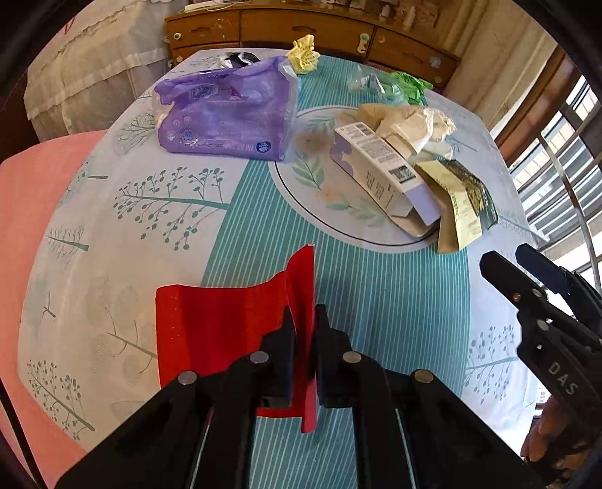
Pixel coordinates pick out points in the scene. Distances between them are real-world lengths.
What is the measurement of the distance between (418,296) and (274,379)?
143 millimetres

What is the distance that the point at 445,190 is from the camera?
0.15m

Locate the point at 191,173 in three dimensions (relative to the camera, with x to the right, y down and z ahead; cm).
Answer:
(-9.9, -7.3, 18.7)

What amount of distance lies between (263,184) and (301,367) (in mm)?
148

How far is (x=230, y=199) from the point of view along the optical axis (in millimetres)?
180

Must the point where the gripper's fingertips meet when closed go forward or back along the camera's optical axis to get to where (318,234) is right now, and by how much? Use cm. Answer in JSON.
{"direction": "forward", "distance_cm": 4.6}

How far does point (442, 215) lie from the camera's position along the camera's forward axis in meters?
0.16

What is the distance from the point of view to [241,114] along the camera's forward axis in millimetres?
169

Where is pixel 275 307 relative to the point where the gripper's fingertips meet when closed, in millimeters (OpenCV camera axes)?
(-14, -4, 2)

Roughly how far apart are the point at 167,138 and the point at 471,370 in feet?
1.18

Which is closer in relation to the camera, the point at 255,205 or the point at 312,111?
the point at 255,205

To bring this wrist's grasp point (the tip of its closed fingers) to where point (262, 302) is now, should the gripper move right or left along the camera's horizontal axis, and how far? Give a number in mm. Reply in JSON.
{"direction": "left", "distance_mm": 23}

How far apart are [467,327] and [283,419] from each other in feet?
0.56

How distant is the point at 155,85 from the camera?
10.04 inches

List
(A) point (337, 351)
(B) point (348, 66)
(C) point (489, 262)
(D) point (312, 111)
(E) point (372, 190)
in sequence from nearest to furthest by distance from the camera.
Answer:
(A) point (337, 351)
(C) point (489, 262)
(E) point (372, 190)
(D) point (312, 111)
(B) point (348, 66)

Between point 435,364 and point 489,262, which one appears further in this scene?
point 435,364

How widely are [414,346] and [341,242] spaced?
0.10m

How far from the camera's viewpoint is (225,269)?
0.520ft

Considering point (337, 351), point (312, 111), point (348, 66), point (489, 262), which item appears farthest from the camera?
point (348, 66)

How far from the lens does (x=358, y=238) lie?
179mm

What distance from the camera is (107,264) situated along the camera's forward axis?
0.481 feet

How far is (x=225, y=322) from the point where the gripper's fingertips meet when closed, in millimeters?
46

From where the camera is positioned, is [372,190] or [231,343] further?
[372,190]

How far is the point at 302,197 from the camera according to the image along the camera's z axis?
188 mm

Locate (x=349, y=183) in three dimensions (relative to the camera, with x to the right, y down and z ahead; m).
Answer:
(0.045, -0.064, 0.200)

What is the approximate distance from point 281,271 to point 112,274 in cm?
14.3

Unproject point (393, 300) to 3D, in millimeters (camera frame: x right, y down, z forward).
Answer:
(71, 35, 163)
